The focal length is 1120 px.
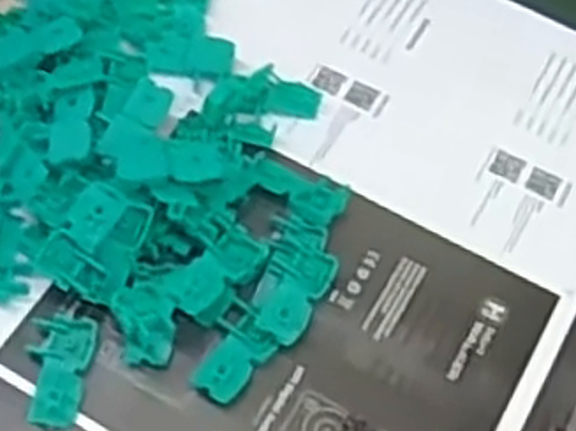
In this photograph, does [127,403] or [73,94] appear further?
[73,94]

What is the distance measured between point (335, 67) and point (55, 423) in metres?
0.212

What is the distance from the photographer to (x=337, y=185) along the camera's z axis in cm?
48.7

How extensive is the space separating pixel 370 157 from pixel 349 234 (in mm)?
42

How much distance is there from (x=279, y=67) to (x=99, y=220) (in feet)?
0.422

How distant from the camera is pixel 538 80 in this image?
0.531m

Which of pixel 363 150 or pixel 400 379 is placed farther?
pixel 363 150

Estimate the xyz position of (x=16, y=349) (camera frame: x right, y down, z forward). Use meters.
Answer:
(-0.108, 0.053, 0.444)

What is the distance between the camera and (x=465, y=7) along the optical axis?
55.1 centimetres

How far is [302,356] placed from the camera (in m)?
0.449

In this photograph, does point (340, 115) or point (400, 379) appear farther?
point (340, 115)

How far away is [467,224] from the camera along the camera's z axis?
1.600 feet

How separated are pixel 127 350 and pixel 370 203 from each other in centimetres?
12.5

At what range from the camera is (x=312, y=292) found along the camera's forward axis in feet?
1.488

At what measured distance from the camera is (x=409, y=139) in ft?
1.667

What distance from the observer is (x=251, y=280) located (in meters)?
0.459

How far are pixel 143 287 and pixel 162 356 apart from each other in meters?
0.028

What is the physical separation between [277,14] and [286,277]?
0.499ft

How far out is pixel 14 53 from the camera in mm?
481

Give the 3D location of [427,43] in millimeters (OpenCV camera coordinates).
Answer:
(67, -84, 540)

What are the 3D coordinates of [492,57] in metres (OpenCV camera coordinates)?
(0.098, -0.076, 0.537)
